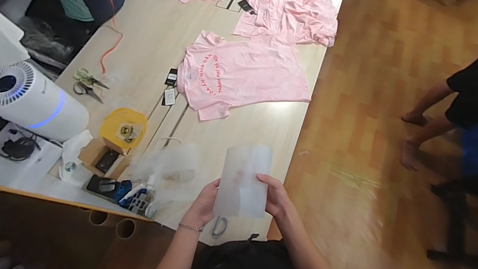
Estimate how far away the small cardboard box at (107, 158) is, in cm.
87.5
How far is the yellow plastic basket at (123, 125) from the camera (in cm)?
95.8
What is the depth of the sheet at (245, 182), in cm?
61.0
